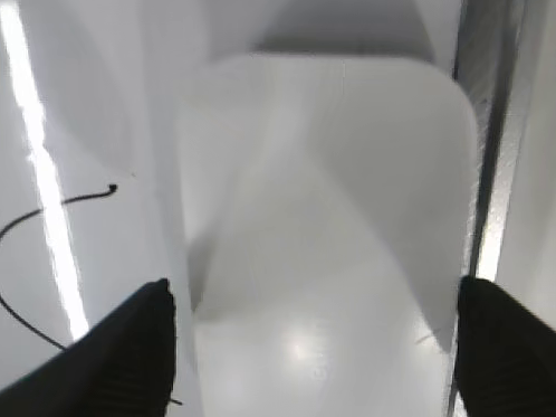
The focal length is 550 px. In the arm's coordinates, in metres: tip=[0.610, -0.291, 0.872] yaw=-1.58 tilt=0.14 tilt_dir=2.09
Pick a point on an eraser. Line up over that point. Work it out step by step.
Eraser: at (327, 242)
Where the gripper would land: (317, 288)
Offset right in the picture ≈ 0.002 m
Offset up in the picture ≈ 0.012 m
Picture right, in the arm's axes = (cos(yaw), sin(yaw)) = (cos(-1.58), sin(-1.58)) = (-0.009, -1.000)
Picture up, in the arm's axes = (-sin(yaw), cos(yaw)) = (1.000, -0.009)
Move = offset right * picture right + offset up * picture up = 0.002 * (-0.009, -1.000) + 0.012 * (1.000, -0.009) = (0.012, -0.002) m
Goal = tip + move = (0.610, -0.291) + (0.012, -0.002) = (0.622, -0.293) m
Distance to move = sqrt(0.012^2 + (-0.002)^2) = 0.012 m
Lined up before the move (within 0.02 m)? 0.012 < 0.02, so yes
